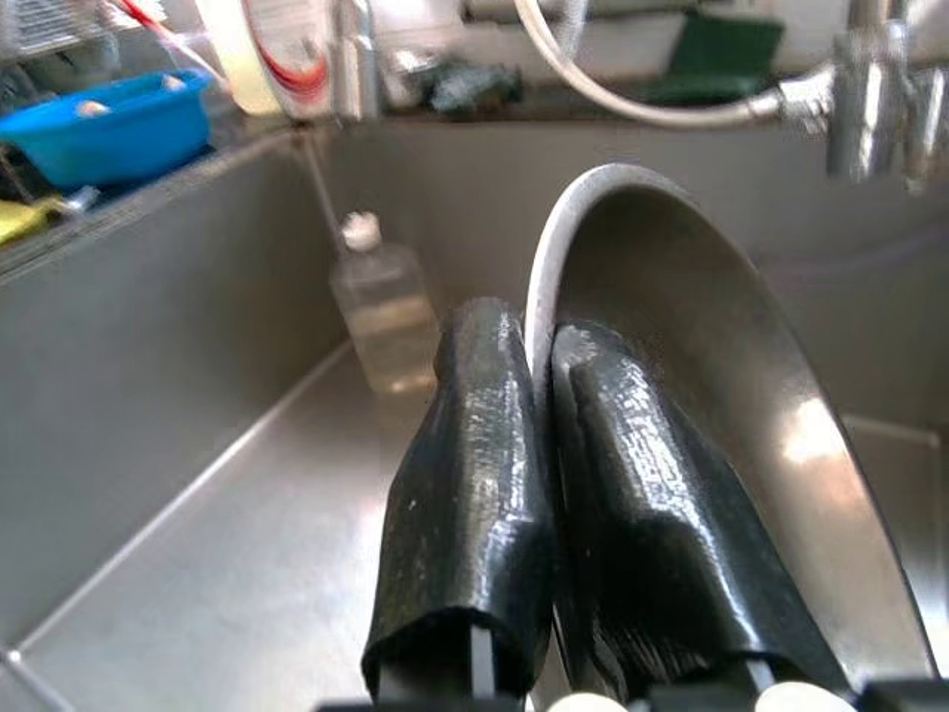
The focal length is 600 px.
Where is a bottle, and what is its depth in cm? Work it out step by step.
Position in the image: (377, 281)
Edges: (355, 214), (414, 390)
Size in the image = √((414 - 355)² + (390 - 214)²) = 186 px
Real size ≈ 16.7 cm
Depth = focal length · real size / size in the image = 600 · 16.7 / 186 = 53.9 cm
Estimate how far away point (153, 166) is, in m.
0.466
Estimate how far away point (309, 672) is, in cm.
36.0
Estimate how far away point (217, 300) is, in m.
0.489
